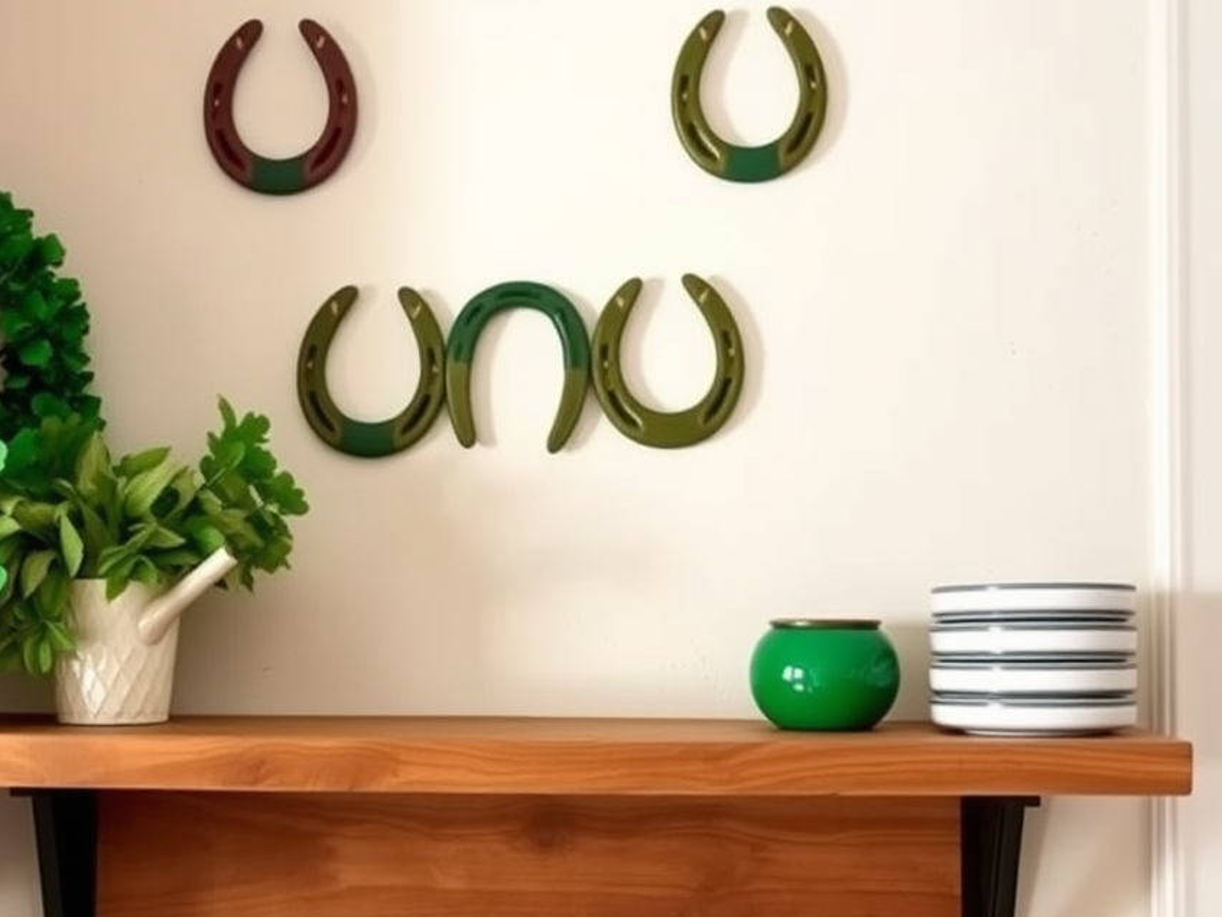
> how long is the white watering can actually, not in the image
~0.13 metres.
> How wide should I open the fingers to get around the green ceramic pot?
~0.08 metres.
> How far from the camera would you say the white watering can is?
~1.48 metres.
